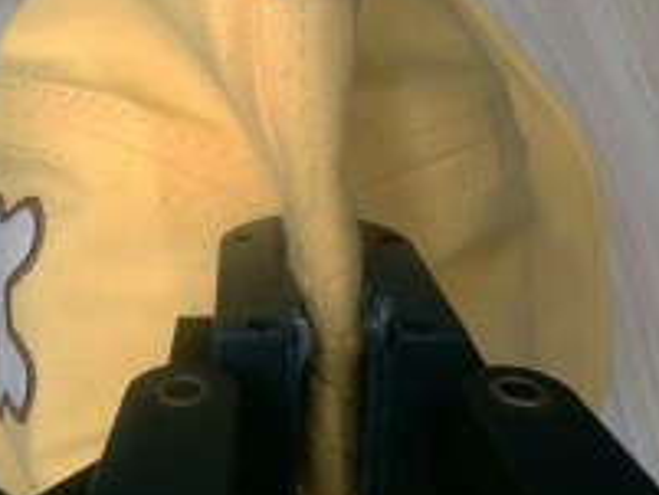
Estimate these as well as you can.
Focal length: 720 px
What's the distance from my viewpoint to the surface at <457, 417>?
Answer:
7.6 centimetres
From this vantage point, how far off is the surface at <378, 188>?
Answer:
15.1 centimetres
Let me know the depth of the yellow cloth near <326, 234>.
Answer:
9.0 centimetres
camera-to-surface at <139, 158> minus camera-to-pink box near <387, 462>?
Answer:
I can't find the pink box in this picture.
